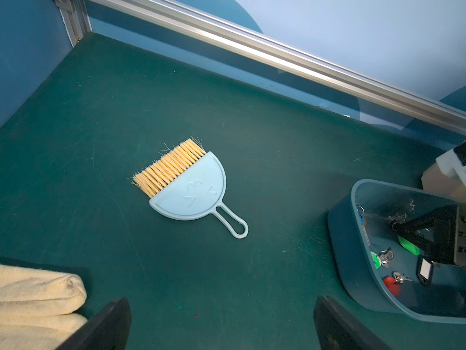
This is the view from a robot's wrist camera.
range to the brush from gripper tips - 18.5 centimetres
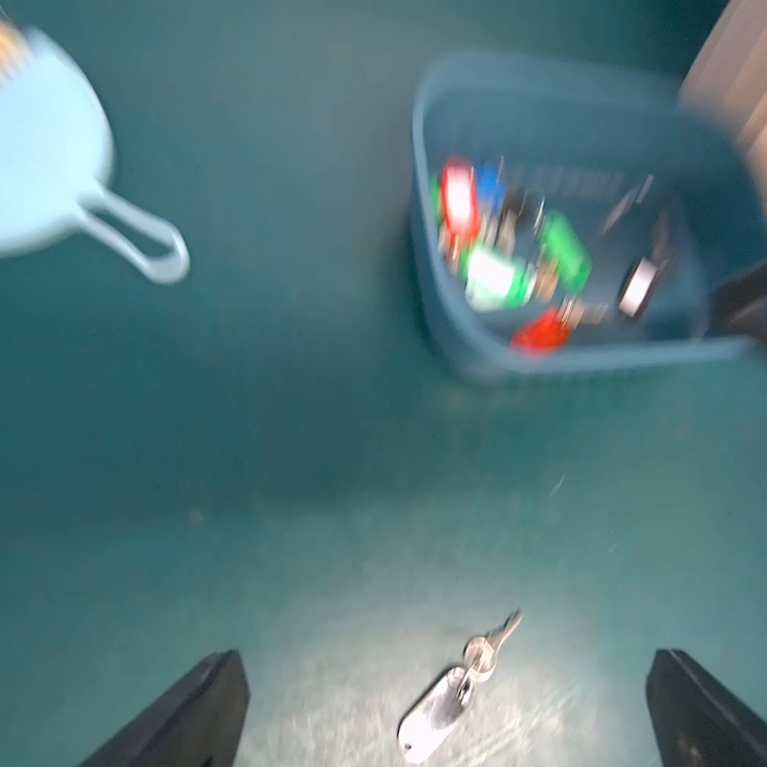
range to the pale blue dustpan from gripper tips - 29.7 centimetres
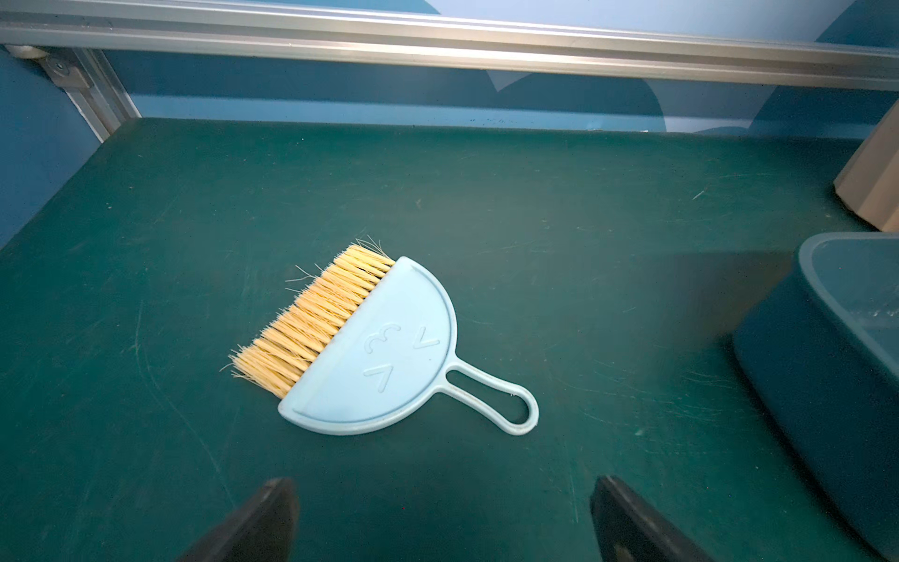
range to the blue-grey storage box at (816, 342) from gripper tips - 18.2 centimetres
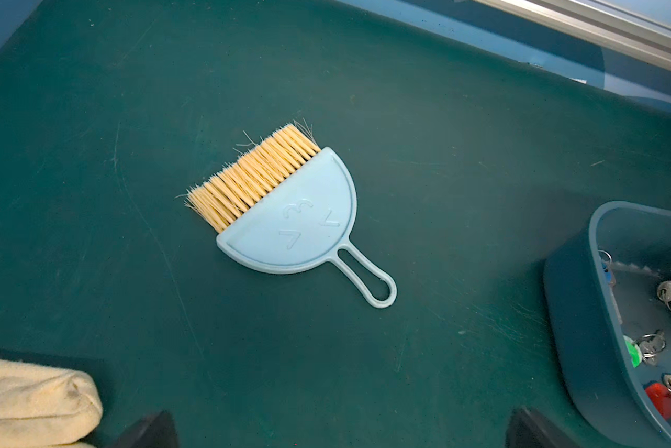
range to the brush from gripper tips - 18.0 centimetres
